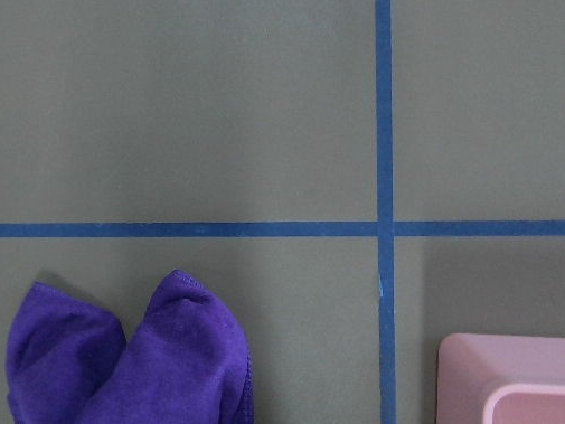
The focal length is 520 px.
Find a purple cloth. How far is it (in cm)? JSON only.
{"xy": [180, 377], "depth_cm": 30.3}
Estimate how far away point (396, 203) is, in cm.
33.9
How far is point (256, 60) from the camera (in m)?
0.348
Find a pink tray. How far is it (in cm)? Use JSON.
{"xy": [500, 383], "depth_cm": 23.8}
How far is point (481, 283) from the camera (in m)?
0.334
